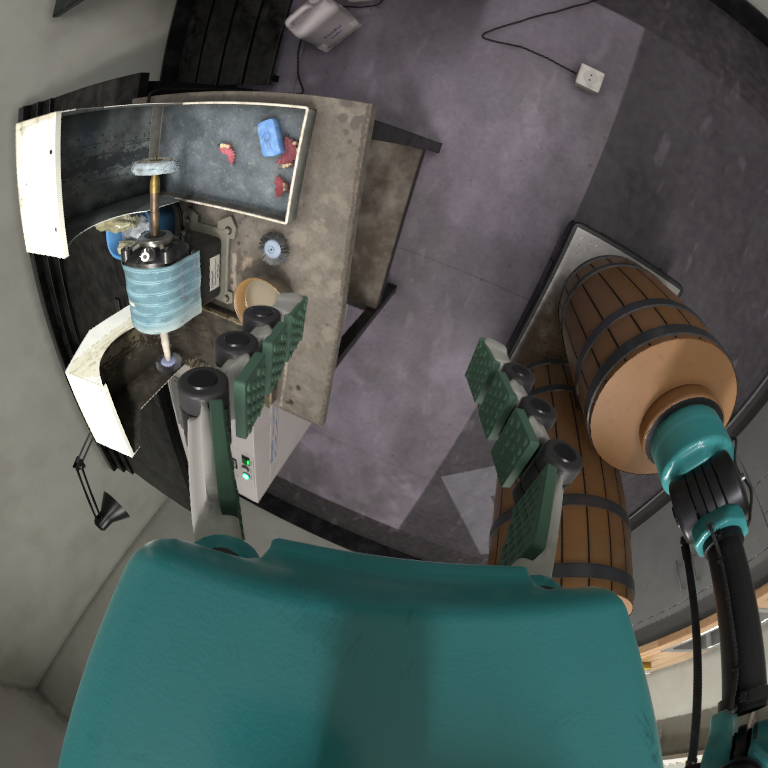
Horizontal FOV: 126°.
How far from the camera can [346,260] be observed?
0.55 m

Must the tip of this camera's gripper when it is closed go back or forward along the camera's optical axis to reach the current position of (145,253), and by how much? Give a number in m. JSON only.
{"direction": "forward", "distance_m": 0.265}

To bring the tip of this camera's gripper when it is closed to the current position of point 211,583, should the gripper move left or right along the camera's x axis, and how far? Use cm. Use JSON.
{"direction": "left", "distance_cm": 2.4}

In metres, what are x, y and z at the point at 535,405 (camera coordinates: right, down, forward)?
(0.053, 0.008, 0.115)

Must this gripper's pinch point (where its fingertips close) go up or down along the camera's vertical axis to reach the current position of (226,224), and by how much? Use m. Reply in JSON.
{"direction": "up", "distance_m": 0.280}

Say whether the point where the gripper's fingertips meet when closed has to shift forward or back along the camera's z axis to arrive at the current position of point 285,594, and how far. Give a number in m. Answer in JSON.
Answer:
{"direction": "back", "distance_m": 0.113}

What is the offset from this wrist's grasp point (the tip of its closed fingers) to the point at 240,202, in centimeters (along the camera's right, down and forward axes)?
(-25.8, -30.9, 38.0)

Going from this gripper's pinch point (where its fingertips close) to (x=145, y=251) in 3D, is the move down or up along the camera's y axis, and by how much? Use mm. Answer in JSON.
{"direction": "up", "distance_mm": 184}

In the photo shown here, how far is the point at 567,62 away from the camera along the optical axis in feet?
2.23

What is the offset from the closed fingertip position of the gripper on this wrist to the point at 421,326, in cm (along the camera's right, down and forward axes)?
(15.5, -22.7, 129.9)

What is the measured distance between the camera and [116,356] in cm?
62.0

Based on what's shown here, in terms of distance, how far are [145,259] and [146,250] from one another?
0.046 feet

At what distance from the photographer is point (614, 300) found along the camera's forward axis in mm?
656

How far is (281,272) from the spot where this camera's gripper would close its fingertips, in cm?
52.0

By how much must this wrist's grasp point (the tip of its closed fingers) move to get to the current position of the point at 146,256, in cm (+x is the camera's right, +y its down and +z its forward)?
(-36.0, -17.7, 26.8)

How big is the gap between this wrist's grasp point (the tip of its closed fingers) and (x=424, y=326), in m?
1.32

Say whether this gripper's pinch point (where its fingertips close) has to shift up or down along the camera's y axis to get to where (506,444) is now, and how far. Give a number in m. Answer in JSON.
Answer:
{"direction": "down", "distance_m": 0.035}

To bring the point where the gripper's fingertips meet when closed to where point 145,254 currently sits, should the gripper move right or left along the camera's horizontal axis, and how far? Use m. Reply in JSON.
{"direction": "left", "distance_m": 0.360}
